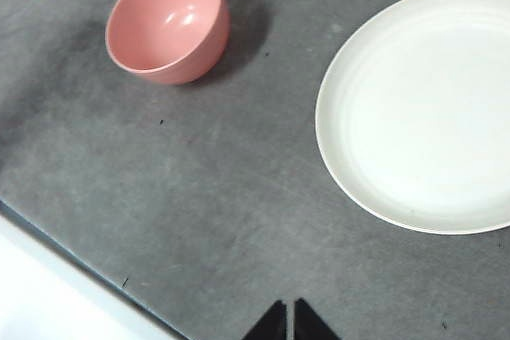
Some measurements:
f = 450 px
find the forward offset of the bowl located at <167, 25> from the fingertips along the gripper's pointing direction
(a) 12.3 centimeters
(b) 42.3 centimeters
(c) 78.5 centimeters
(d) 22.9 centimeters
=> b
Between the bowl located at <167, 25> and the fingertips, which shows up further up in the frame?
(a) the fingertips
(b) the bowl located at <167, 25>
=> b
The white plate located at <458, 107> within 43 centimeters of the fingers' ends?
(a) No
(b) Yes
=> b
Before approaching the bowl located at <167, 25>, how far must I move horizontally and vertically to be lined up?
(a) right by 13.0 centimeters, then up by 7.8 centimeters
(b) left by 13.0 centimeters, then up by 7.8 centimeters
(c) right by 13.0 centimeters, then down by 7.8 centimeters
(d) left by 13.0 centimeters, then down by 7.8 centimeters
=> b
